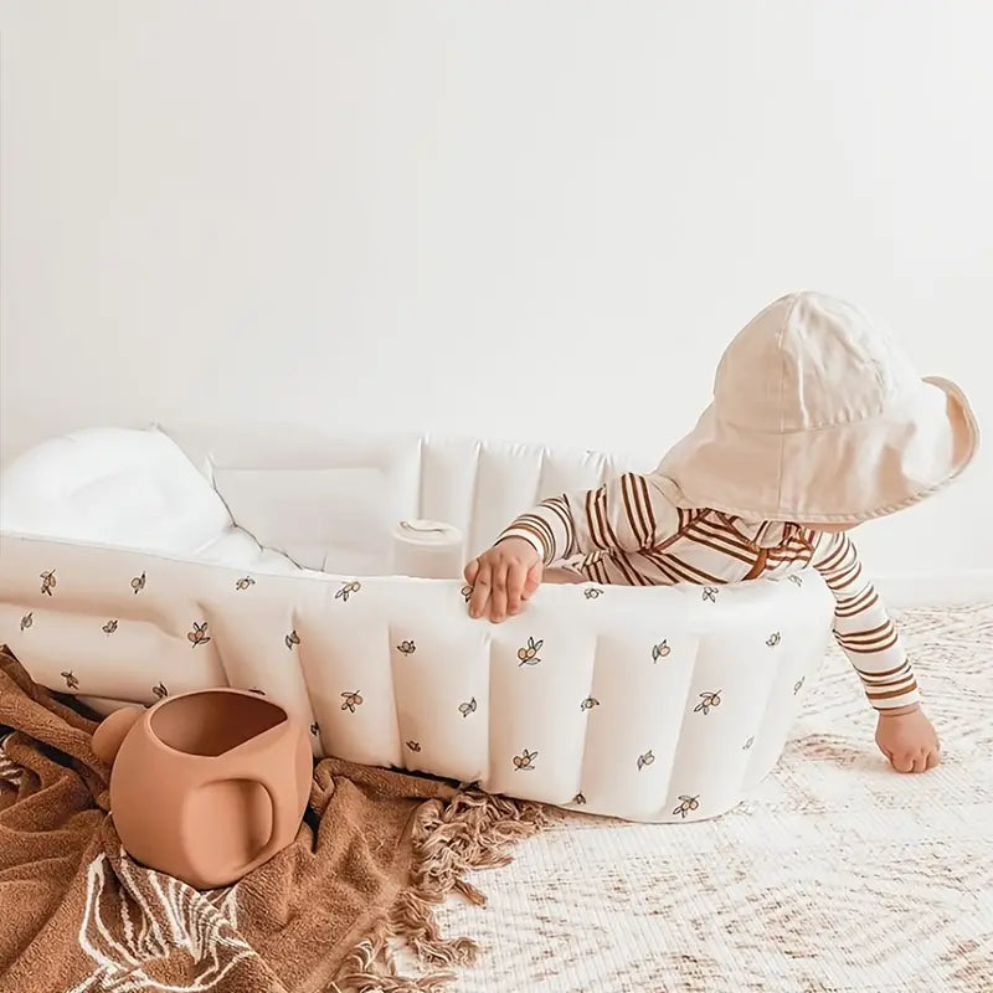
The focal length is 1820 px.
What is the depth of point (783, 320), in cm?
148.2
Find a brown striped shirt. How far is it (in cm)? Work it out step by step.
Position in the image: (716, 555)
Opposite edges: (541, 503), (899, 637)
Span in the image = √((899 - 541)² + (637 - 503)²) = 382 px
Real span ≈ 33.6 cm
Depth = focal length · real span / span in the image = 1820 · 33.6 / 382 = 160.1 cm
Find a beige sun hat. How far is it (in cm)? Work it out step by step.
Position in the image: (819, 422)
Opposite edges: (663, 459), (971, 410)
Span in the image = √((971 - 663)² + (459 - 410)²) = 312 px
Real span ≈ 25.3 cm
Depth = focal length · real span / span in the image = 1820 · 25.3 / 312 = 147.6 cm
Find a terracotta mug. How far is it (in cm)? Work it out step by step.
Position in the image: (205, 783)
Opposite edges: (111, 781), (309, 786)
Span in the image = √((309 - 111)² + (786 - 781)²) = 198 px
Real span ≈ 15.6 cm
Depth = focal length · real span / span in the image = 1820 · 15.6 / 198 = 143.4 cm
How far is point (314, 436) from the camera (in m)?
1.987
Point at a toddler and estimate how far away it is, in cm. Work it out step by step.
Position in the image: (771, 490)
Opposite edges: (469, 602), (972, 420)
Span in the image = √((972 - 469)² + (602 - 420)²) = 535 px
Real span ≈ 44.2 cm
Depth = focal length · real span / span in the image = 1820 · 44.2 / 535 = 150.4 cm
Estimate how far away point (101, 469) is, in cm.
183.4
